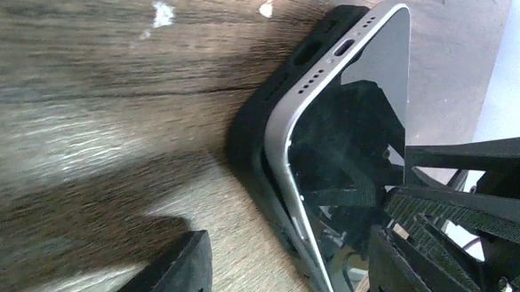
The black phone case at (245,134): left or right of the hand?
Left.
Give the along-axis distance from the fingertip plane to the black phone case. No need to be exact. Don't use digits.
Eleven millimetres.
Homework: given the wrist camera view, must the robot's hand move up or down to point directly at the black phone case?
Up.
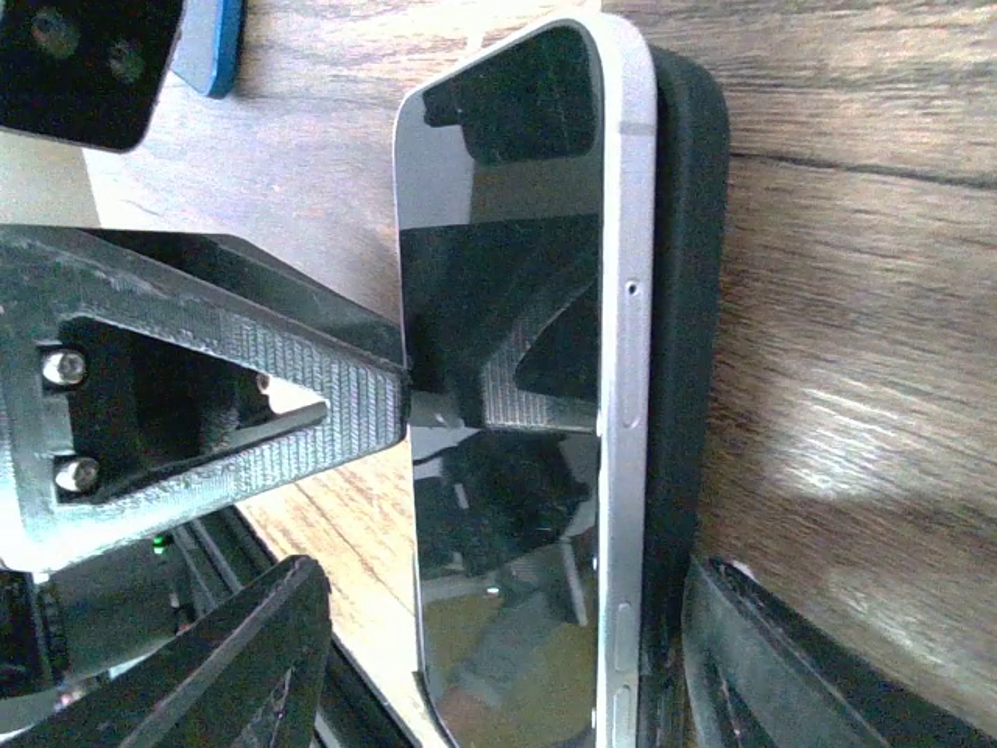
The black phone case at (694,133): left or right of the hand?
Right.
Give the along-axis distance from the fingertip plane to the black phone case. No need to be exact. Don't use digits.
Eight millimetres.
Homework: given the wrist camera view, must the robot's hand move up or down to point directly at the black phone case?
Up.
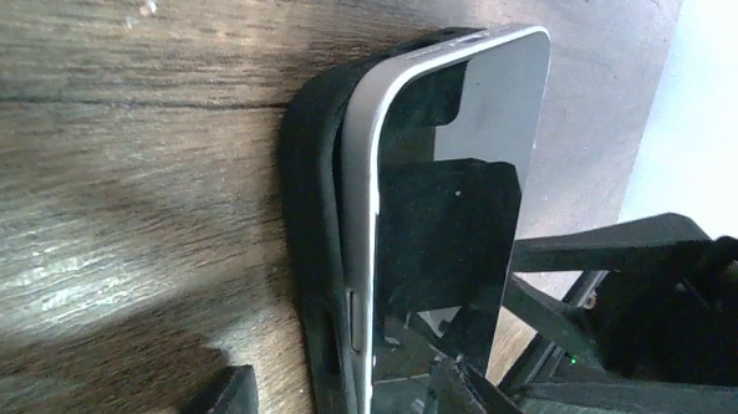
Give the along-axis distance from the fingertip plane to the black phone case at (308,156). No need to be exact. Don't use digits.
Seven millimetres.
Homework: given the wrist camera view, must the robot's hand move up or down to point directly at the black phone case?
Up.
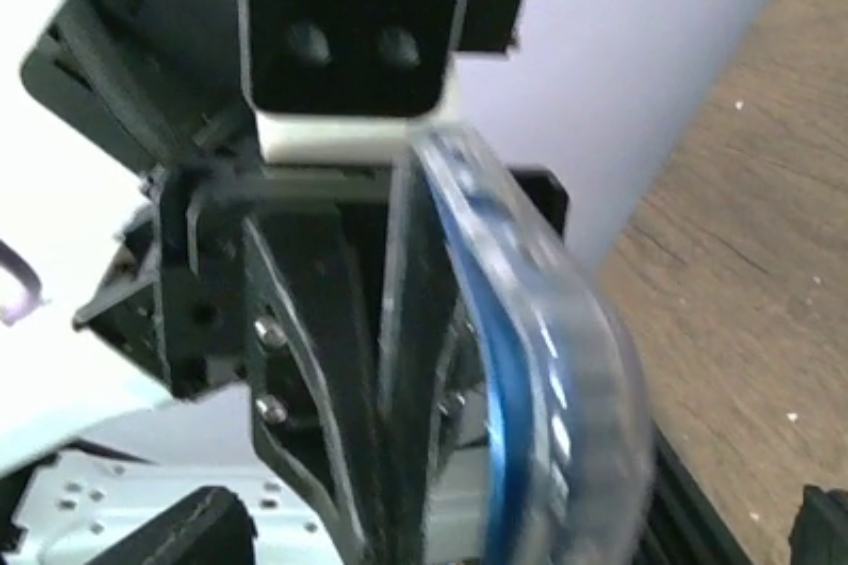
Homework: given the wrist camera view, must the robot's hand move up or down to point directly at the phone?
Up.
